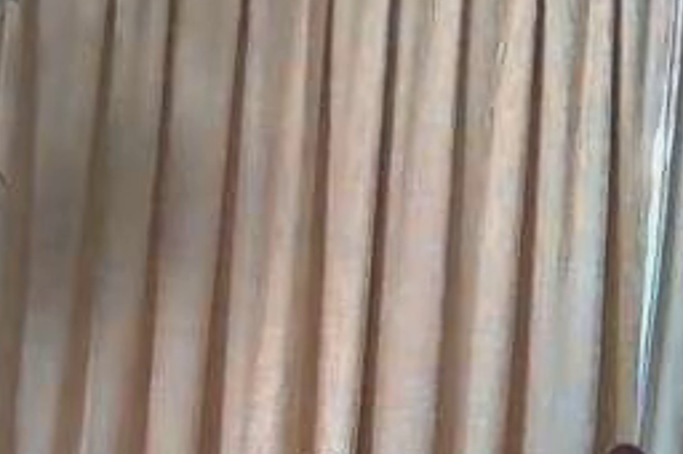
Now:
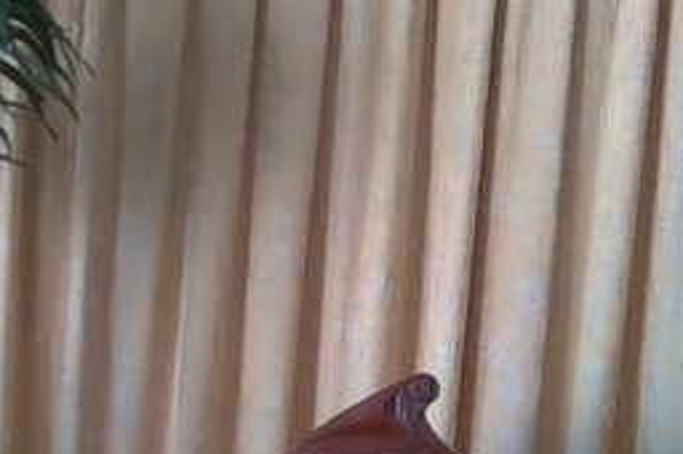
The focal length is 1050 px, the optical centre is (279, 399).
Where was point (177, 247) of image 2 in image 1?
[82, 347]
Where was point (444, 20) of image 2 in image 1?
[335, 138]
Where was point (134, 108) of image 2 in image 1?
[42, 214]
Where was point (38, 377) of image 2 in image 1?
out of view
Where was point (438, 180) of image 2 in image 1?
[332, 285]
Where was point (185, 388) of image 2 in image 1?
out of view
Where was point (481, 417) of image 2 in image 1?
out of view
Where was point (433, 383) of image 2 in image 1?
out of view
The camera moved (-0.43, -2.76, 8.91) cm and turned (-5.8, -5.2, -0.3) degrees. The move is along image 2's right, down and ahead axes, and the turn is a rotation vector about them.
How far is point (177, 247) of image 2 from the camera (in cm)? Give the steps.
Match in image 1: (82, 347)
Lens distortion: small
Corrected for the turn = (82, 347) rotated by (5.8, 5.2, 0.3) degrees = (178, 240)
Disparity in y = 240 - 247 = -7 px, too small to triangulate
Depth ≈ 242.4 cm
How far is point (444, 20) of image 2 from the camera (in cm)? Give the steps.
Match in image 1: (335, 138)
Lens distortion: small
Corrected for the turn = (335, 138) rotated by (5.8, 5.2, 0.3) degrees = (436, 19)
Disparity in x = 436 - 444 = -8 px, too small to triangulate
Depth ≈ 227.9 cm
